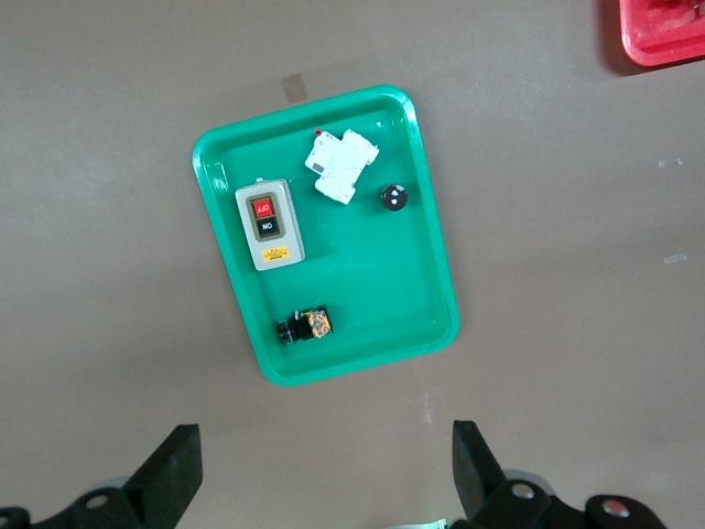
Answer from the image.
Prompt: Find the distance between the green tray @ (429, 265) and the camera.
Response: Around 54.6 centimetres

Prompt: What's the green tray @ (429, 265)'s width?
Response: Around 26.4 centimetres

